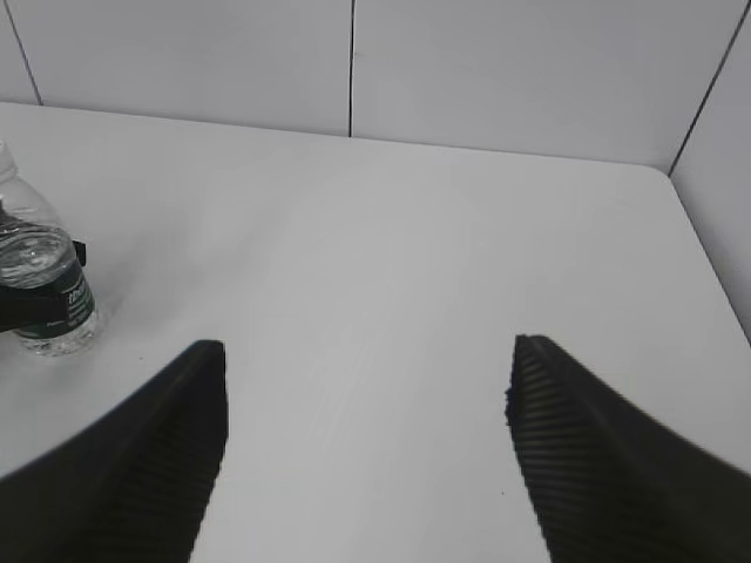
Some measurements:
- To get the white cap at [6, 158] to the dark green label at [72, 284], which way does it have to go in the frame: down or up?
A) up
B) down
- B) down
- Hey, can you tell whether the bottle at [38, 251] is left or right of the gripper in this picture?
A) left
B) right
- A) left
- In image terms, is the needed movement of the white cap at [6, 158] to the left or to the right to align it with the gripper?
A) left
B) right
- B) right
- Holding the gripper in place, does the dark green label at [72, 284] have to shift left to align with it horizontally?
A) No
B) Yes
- A) No
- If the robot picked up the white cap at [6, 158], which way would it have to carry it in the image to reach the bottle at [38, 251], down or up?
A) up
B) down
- B) down
